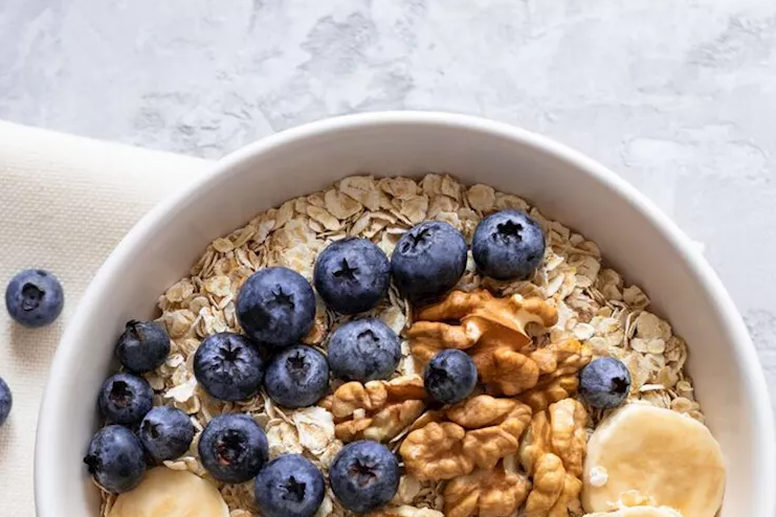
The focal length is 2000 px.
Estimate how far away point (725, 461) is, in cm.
42.5
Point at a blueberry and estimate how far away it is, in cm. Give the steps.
Position in the image: (275, 307)
Endpoints: (259, 344), (291, 270)
Apparent span = sqrt((291 - 259)^2 + (344 - 270)^2) = 81 px
Real span: about 1.7 cm
Distance = focal length * real span / apparent span = 2000 * 1.7 / 81 = 42.0 cm
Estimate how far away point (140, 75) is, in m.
0.51
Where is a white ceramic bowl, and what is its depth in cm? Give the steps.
Position in the image: (555, 199)
Endpoints: (41, 516), (759, 371)
Apparent span = sqrt((759 - 41)^2 + (516 - 371)^2) = 732 px
Real span: about 15.5 cm
Distance = focal length * real span / apparent span = 2000 * 15.5 / 732 = 42.3 cm
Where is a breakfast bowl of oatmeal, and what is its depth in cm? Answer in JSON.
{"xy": [405, 478], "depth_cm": 42.3}
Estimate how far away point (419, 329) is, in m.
0.42
